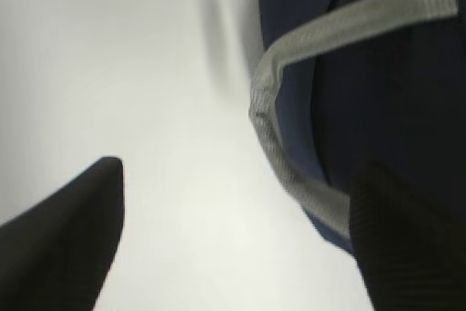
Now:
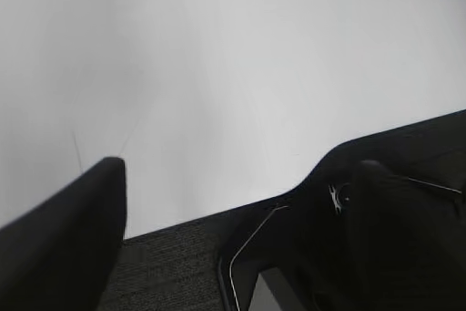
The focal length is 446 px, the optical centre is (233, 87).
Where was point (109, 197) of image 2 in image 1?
on the gripper
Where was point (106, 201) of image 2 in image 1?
on the gripper
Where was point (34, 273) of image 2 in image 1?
on the gripper
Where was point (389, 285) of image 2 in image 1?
on the gripper
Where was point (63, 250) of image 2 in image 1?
on the gripper
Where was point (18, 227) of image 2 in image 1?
on the gripper
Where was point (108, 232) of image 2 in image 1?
on the gripper
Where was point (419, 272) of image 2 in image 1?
on the gripper
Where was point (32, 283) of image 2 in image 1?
on the gripper
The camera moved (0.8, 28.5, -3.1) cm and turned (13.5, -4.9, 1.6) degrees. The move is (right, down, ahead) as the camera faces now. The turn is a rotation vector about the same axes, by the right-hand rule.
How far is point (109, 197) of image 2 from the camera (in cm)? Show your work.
In image 1: it moves with the camera, so can't triangulate
Estimated depth ≈ 10.7 cm
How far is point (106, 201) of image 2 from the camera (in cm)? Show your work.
In image 1: it moves with the camera, so can't triangulate
Estimated depth ≈ 10.4 cm
